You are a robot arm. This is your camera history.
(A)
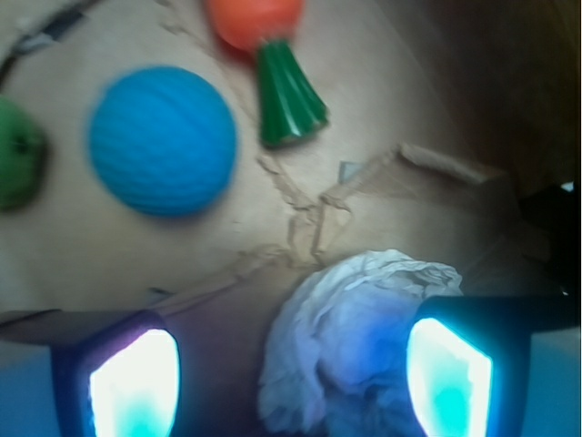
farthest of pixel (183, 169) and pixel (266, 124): Pixel (266, 124)
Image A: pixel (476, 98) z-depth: 11 cm
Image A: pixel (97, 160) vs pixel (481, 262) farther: Pixel (481, 262)
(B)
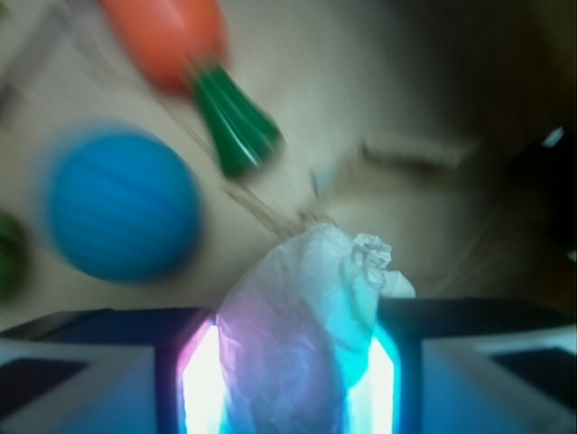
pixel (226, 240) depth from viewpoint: 10 cm
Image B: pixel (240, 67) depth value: 10 cm
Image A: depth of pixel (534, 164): 10 cm
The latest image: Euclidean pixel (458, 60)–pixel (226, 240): 10 cm
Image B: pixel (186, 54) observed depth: 8 cm
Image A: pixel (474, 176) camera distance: 10 cm
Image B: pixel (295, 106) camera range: 10 cm
